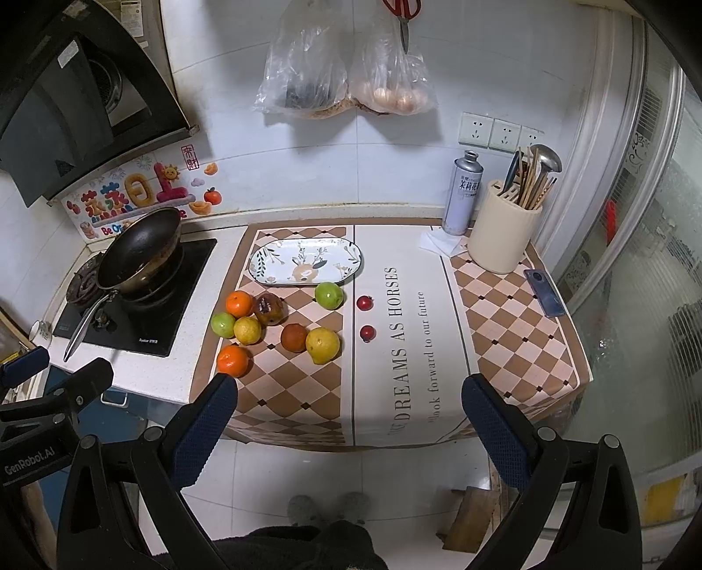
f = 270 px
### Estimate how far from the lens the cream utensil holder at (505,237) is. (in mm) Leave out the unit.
548

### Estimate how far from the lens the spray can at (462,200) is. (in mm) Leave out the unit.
632

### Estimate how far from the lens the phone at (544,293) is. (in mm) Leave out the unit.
575

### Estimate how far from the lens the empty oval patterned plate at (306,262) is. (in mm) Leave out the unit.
667

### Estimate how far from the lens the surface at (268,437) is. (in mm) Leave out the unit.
576

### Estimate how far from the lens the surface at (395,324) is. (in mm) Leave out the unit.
554

